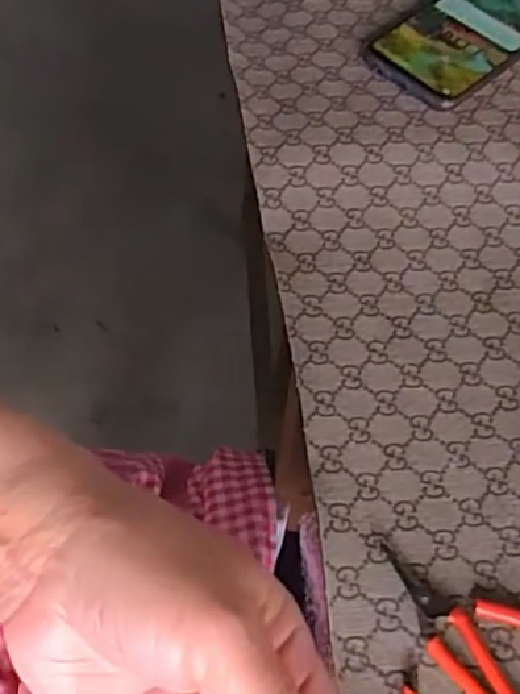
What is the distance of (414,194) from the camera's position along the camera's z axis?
414 millimetres

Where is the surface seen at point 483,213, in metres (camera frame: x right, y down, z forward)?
(0.126, -0.076, 0.414)

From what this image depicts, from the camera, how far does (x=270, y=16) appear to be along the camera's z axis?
18.39 inches

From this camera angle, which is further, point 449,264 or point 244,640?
point 449,264

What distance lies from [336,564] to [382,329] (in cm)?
12.1

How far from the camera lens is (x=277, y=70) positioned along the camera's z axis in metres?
0.446

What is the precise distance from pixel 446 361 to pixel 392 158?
0.122 m

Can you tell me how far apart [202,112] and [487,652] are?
1155 mm

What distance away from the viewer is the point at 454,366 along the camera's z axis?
37.9 cm

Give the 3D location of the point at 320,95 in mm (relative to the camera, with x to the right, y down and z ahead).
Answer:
(37, -152, 437)

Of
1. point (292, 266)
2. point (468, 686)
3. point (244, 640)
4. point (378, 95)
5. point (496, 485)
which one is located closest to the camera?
point (244, 640)

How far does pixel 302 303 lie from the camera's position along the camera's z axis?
1.262 ft

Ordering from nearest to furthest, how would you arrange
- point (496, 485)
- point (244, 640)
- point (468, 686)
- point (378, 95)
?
point (244, 640), point (468, 686), point (496, 485), point (378, 95)

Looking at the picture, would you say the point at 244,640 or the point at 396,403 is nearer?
the point at 244,640

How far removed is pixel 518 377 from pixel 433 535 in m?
0.094

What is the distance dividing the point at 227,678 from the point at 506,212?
31.3 cm

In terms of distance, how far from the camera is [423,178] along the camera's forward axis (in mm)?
417

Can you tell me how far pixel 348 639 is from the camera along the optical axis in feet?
1.056

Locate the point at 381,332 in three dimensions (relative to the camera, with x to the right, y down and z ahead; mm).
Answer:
(63, -8, 384)

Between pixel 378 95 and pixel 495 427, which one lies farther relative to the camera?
pixel 378 95

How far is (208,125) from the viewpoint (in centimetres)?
132.1

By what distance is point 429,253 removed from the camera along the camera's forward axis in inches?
15.94

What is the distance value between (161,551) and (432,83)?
1.140 feet
